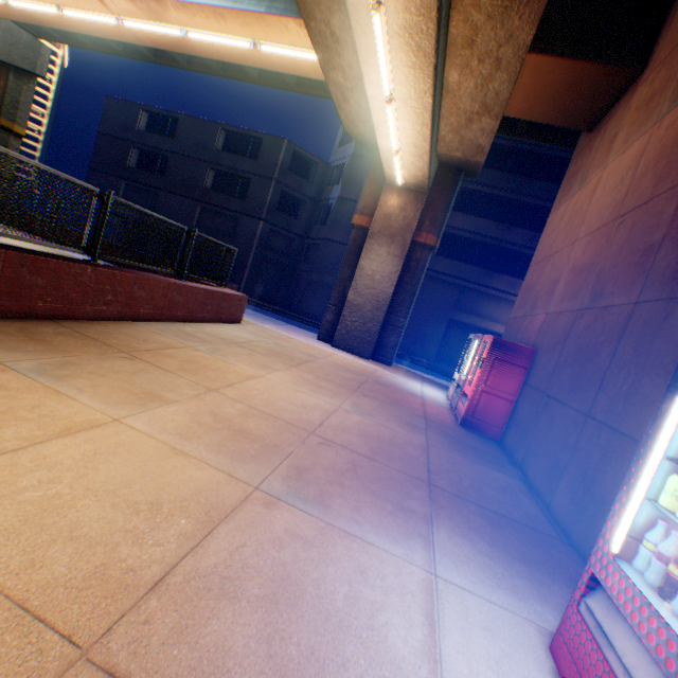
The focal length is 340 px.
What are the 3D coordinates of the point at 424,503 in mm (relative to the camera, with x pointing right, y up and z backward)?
(877, -1693, -3484)

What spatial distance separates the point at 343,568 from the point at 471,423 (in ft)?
18.5

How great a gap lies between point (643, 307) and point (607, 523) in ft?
9.90

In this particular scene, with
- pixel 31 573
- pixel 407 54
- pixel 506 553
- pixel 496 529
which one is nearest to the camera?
pixel 31 573

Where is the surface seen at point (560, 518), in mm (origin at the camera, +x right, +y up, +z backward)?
(2634, -2131, -4023)

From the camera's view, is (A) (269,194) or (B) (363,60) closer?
(B) (363,60)

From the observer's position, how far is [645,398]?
3.36 m

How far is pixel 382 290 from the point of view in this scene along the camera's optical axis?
12.1 metres

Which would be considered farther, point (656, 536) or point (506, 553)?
point (506, 553)

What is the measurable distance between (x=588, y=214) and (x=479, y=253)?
16.7 m

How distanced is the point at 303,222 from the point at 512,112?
19.8 metres

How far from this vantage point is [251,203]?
25.4 metres

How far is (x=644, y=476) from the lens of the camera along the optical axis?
199 cm

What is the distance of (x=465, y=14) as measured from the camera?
221 inches

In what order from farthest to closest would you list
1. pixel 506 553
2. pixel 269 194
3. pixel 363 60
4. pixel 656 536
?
pixel 269 194
pixel 363 60
pixel 506 553
pixel 656 536

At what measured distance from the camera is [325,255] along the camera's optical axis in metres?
24.2

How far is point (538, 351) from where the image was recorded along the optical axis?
6.64 meters

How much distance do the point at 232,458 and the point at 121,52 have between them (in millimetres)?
20575

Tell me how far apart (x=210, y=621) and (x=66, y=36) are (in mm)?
24679

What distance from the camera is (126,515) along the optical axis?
2.12 meters

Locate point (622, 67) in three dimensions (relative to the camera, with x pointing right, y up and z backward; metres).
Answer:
(5.48, 5.26, -6.56)

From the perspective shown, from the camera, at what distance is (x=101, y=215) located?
6047 mm

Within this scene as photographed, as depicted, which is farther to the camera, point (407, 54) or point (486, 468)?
point (407, 54)
